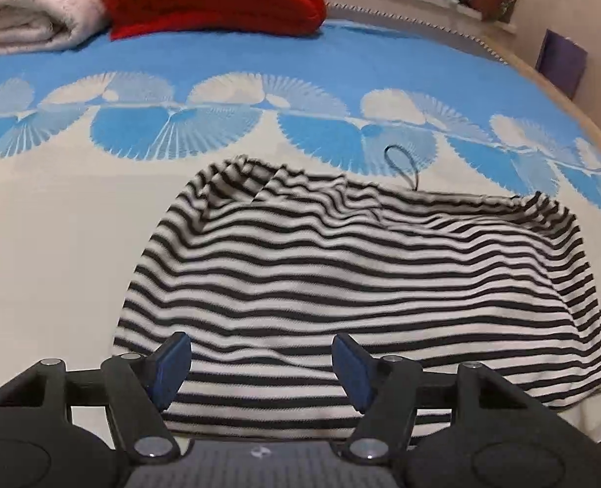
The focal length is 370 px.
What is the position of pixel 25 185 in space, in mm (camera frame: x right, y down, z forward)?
(-374, -84, 392)

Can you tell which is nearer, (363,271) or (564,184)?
(363,271)

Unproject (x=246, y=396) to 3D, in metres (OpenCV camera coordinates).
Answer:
(-0.035, 0.103, 0.230)

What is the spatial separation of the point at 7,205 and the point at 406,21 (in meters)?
1.503

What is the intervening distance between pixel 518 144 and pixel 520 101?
342 millimetres

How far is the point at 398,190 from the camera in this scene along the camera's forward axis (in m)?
0.403

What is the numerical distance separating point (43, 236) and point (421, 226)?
1.402 ft

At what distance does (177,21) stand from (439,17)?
113.2 cm

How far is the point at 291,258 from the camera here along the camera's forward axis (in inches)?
12.02

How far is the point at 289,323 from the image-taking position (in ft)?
0.899

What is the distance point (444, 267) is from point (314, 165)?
0.779ft

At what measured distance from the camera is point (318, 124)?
572mm

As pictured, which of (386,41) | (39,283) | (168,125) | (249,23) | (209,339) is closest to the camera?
(209,339)

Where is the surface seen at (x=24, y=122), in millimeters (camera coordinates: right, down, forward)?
(-489, -225, 492)

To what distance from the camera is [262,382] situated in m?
0.237

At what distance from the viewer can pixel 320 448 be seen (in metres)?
0.059

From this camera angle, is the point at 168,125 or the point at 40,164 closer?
the point at 40,164

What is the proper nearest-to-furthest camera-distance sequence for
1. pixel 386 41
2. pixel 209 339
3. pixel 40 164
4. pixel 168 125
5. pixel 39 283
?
pixel 209 339
pixel 39 283
pixel 40 164
pixel 168 125
pixel 386 41

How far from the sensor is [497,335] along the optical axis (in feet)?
0.937

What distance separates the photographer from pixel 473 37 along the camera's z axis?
1343 mm

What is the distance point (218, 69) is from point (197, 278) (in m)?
0.561

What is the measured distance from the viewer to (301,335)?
270 mm

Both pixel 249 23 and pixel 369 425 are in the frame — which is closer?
pixel 369 425
